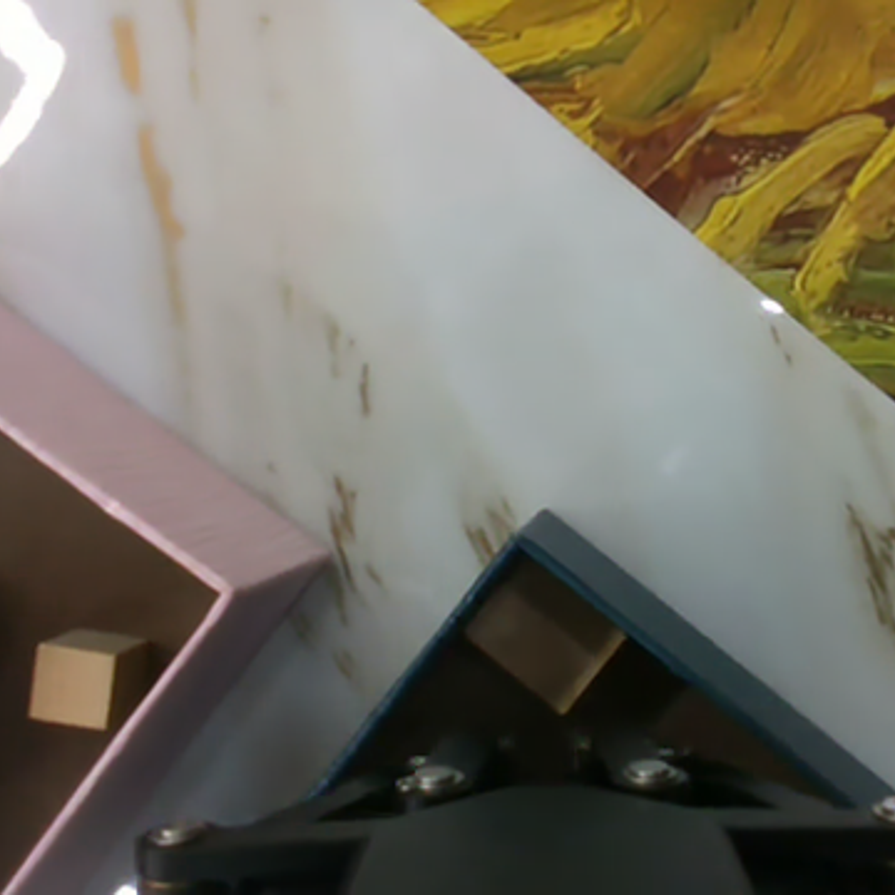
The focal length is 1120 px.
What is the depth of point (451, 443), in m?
0.29
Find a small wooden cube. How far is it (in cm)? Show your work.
Position in the image: (93, 662)
Edges: (84, 726), (97, 632)
Size in pixels = √((97 - 84)² + (726 - 632)²) = 95 px
Real size ≈ 2.3 cm
Distance = focal length · real size / size in pixels = 1120 · 2.3 / 95 = 27.1 cm
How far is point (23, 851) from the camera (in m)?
0.30
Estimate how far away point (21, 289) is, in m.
0.29
